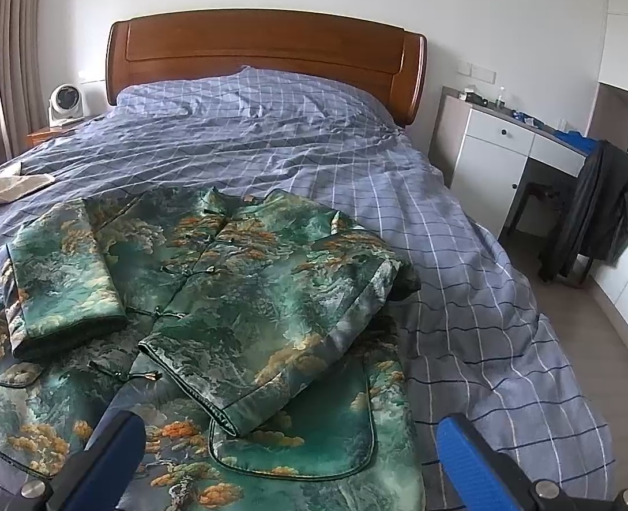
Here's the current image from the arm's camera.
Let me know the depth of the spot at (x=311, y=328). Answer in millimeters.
347 mm, roughly.
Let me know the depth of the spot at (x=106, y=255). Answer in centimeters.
47.2 cm, roughly.
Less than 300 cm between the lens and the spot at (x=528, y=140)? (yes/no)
Yes
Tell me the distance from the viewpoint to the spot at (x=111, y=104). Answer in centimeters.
182.9 cm from the camera.
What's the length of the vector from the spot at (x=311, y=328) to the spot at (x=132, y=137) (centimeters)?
Roughly 113.3 cm.
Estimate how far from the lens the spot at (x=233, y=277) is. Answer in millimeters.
That's 463 mm.
